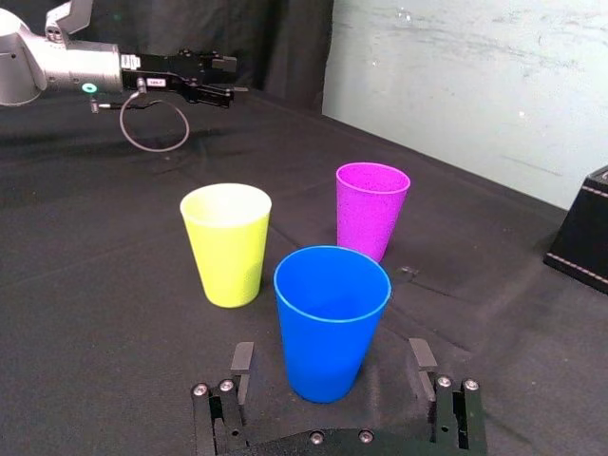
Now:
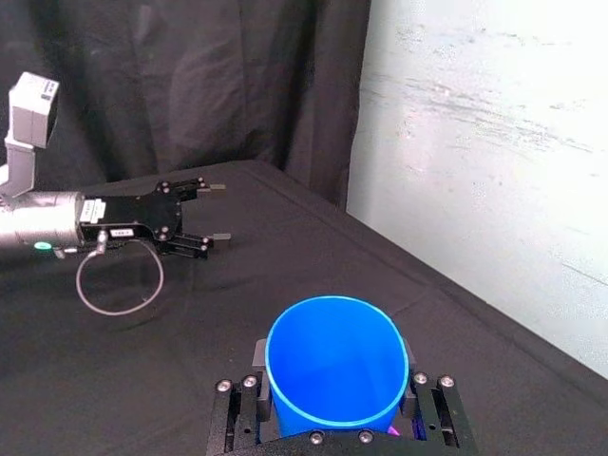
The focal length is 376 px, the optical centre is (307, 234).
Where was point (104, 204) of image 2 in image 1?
[138, 58]
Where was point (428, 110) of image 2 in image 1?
[392, 36]
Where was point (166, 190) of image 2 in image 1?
[188, 55]
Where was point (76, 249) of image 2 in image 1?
[109, 105]
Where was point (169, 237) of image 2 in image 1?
[198, 85]
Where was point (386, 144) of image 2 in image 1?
[354, 73]
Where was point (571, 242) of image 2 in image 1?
[508, 136]
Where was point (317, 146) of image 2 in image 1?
[292, 73]
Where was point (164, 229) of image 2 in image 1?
[194, 79]
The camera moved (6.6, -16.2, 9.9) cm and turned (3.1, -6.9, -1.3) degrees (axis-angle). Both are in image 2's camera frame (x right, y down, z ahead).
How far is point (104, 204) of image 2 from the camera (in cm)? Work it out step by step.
In image 1: (138, 58)
Lens distortion: small
Corrected for the turn = (138, 58) rotated by (-3.1, 6.9, 1.3) degrees = (196, 86)
Parallax in y = 86 - 204 = -118 px
Pixels from centre = 86 - 234 = -148 px
Depth = (focal length · move down - pixels from centre · move ahead) / parallax = (376 · (-16.2) - (-148) · 9.9) / (-118) = (-6091.2 - (-1465.2)) / (-118) = -4626 / (-118) = 39.2 cm
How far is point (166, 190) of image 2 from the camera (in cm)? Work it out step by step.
In image 1: (188, 55)
Lens distortion: small
Corrected for the turn = (188, 55) rotated by (-3.1, 6.9, 1.3) degrees = (242, 82)
Parallax in y = 82 - 190 = -108 px
Pixels from centre = 82 - 234 = -152 px
Depth = (focal length · move down - pixels from centre · move ahead) / parallax = (376 · (-16.2) - (-152) · 9.9) / (-108) = (-6091.2 - (-1504.8)) / (-108) = -4586.4 / (-108) = 42.5 cm
